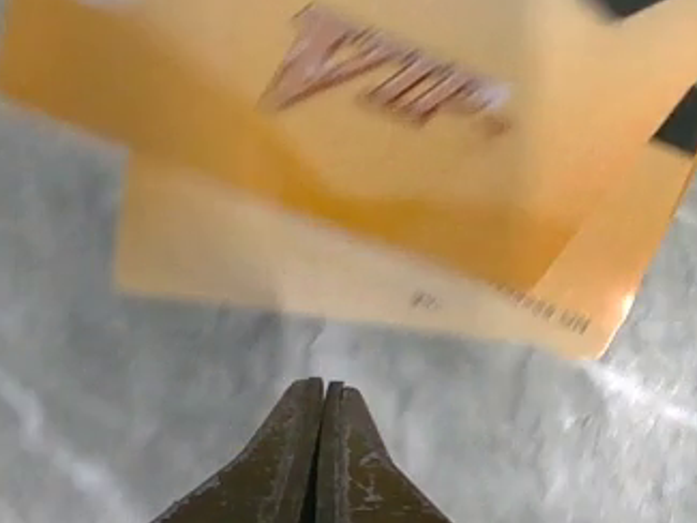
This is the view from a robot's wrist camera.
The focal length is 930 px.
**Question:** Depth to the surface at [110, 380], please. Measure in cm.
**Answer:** 17.2 centimeters.

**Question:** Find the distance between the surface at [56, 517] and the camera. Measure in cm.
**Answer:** 17.5 centimeters.

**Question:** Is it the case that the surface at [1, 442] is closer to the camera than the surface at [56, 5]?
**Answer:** No.

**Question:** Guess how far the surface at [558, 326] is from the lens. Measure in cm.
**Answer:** 17.6 centimeters.

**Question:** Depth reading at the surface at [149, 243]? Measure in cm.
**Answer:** 16.9 centimeters.

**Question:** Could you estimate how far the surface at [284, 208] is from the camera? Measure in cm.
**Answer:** 13.8 centimeters.

